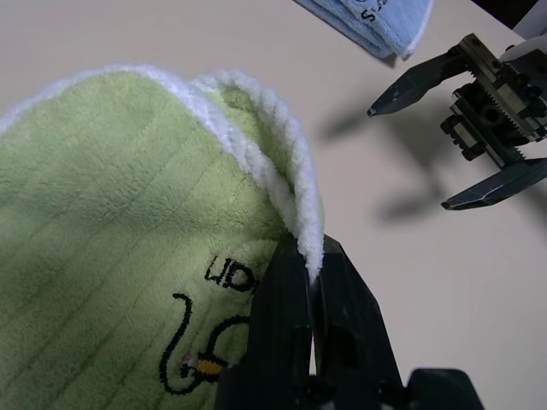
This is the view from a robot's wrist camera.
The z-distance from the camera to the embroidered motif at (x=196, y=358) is 11.4 cm.
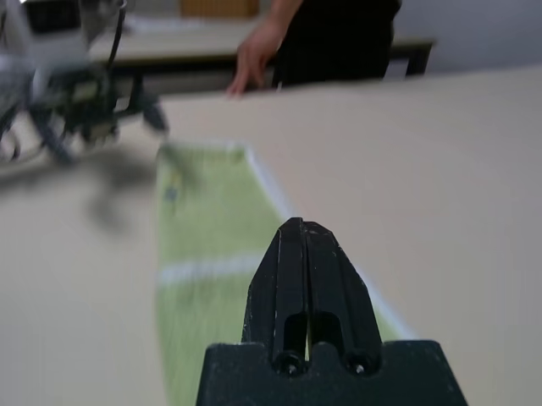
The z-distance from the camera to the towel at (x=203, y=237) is 27.0 cm.
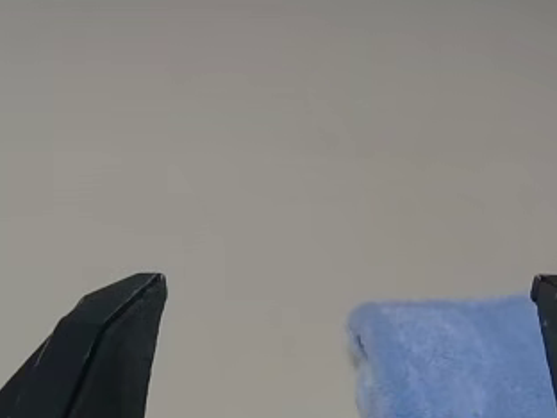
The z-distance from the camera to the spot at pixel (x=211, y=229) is 34.0 cm.
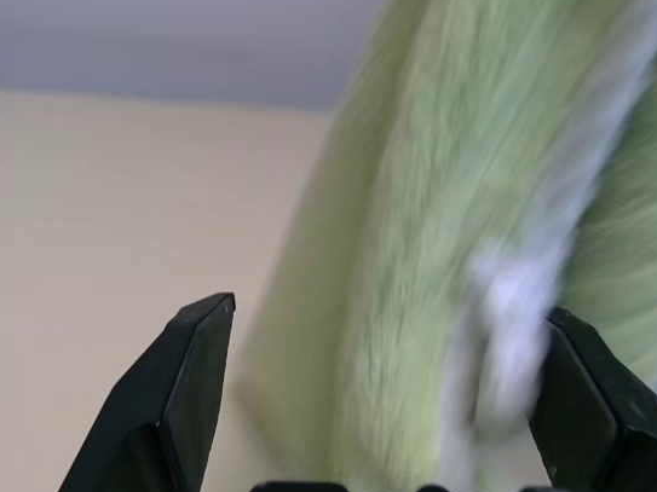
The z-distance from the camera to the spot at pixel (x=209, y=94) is 134.4 cm.
